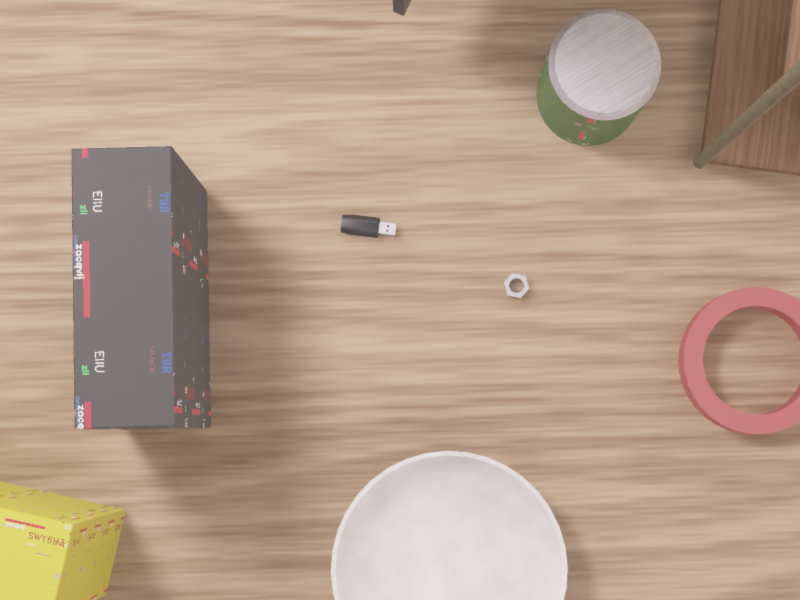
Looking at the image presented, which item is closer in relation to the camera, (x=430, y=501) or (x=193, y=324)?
(x=193, y=324)

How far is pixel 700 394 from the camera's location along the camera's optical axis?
1.200 meters

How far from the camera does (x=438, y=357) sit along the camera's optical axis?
48.25 inches

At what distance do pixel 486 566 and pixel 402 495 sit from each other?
0.078m

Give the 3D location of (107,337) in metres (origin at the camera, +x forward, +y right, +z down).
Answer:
(1.032, -0.174, 0.022)

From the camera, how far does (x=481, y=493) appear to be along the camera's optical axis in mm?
1206

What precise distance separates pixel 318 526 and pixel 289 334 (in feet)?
0.449

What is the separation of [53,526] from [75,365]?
0.314 feet

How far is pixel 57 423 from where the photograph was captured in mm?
1222

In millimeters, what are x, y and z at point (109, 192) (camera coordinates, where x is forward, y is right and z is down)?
(1039, -174, -65)

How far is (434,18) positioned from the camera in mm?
1244

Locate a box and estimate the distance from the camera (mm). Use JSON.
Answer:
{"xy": [139, 290], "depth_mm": 1034}

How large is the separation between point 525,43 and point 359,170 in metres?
0.150

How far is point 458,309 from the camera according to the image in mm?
1228

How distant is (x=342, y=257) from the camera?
1231 millimetres

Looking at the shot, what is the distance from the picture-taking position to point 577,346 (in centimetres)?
122.6

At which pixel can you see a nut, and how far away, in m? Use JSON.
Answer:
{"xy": [522, 280], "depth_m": 1.221}
